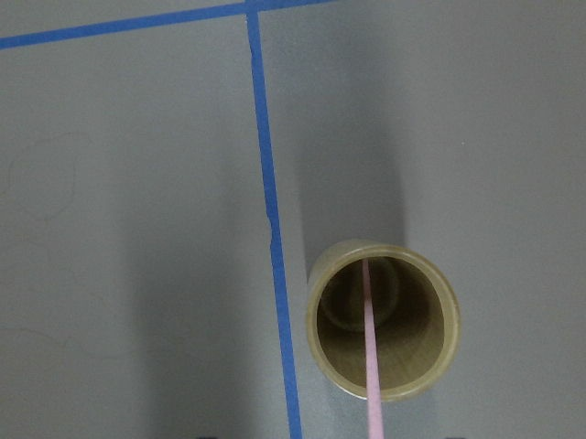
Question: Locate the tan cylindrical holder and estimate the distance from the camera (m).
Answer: (382, 321), 0.339 m

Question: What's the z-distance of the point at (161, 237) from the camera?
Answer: 0.362 m

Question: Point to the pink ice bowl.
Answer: Not in the image

